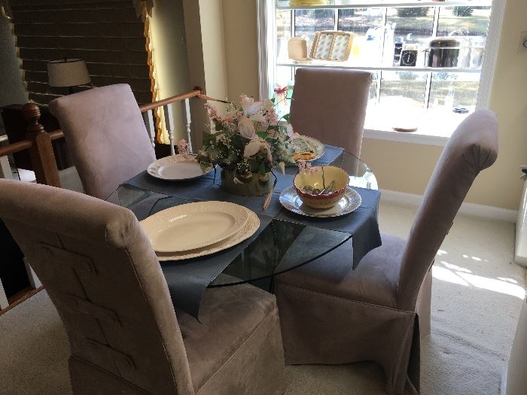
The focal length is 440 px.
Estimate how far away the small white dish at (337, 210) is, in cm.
163.9
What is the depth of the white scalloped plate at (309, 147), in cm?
213.7
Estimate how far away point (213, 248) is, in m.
1.392
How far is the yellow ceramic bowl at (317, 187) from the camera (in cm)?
173.5
